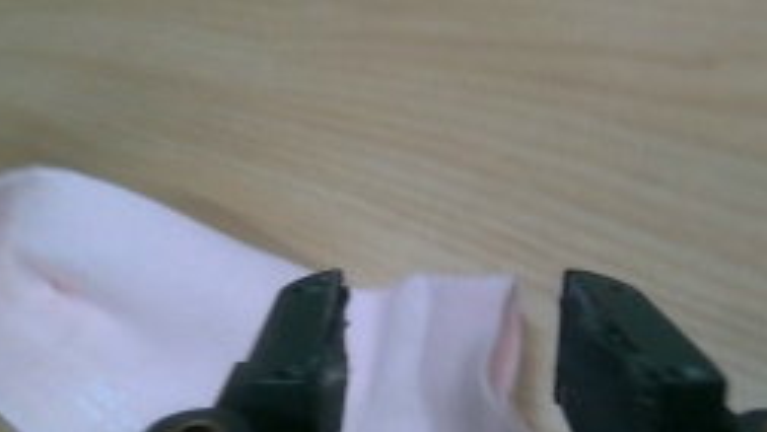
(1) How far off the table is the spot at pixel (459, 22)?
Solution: ~0.000m
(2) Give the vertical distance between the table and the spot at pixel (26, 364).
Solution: ~0.028m
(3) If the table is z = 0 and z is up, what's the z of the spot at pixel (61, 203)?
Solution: ~0.043m
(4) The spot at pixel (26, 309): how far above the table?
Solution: ~0.033m
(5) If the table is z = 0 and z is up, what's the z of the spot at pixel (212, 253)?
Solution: ~0.027m
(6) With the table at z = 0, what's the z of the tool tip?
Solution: ~0.045m
